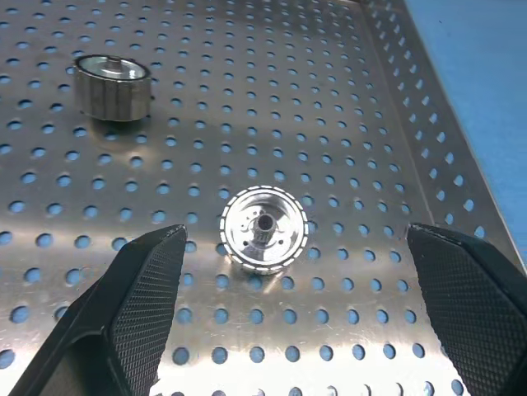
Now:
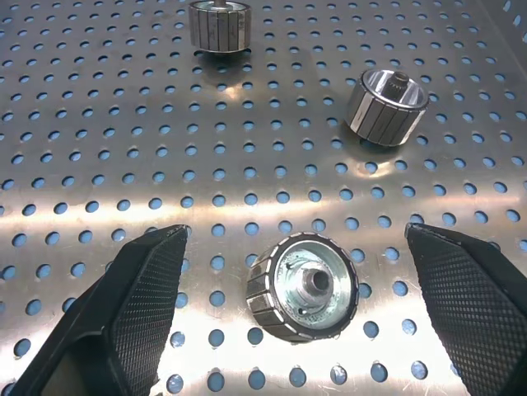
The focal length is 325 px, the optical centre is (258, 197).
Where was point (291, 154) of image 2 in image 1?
hidden
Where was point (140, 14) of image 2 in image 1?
[29, 48]
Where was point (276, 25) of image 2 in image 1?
[185, 92]
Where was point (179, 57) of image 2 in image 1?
[63, 112]
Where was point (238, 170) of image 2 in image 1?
[98, 269]
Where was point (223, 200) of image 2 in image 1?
hidden
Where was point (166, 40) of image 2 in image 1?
[52, 88]
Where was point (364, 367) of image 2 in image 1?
out of view
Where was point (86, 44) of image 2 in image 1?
out of view
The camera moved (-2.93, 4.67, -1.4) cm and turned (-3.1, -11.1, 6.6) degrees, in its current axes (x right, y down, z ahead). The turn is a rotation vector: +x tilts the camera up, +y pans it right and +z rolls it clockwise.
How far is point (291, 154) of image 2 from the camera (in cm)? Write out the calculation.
Match in image 1: hidden, so can't triangulate
Depth by eye ≈ 18.3 cm
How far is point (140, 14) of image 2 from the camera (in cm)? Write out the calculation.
Match in image 1: (29, 48)
Lens distortion: small
Corrected for the turn = (29, 48) rotated by (3.1, 11.1, -6.6) degrees = (94, 66)
Disparity in y = 66 − 14 = 52 px
Pixels from centre = 66 − 197 = -131 px
Depth = (focal length × move down − pixels from centre × move ahead) / disparity = (325 × 4.67 − (-131) × (-1.4)) / 52 = (1517.75 − 183.4) / 52 = 1334.35 / 52 = 25.7 cm
